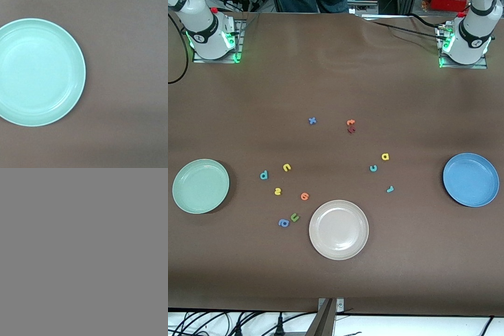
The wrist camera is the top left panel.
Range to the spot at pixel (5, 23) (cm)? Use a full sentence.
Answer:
The estimated depth of the spot at pixel (5, 23) from the camera is 49.1 cm.
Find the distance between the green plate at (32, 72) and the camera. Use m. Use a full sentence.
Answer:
The green plate at (32, 72) has a depth from the camera of 0.505 m.
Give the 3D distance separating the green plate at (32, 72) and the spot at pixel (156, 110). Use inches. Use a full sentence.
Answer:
The direct distance between the green plate at (32, 72) and the spot at pixel (156, 110) works out to 10.3 in.
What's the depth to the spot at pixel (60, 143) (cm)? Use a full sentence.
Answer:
In this image, the depth of the spot at pixel (60, 143) is roughly 53.7 cm.
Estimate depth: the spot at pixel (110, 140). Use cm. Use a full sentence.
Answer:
Looking through the camera, the spot at pixel (110, 140) is about 55.2 cm away.
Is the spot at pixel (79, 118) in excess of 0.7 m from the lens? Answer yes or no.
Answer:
No
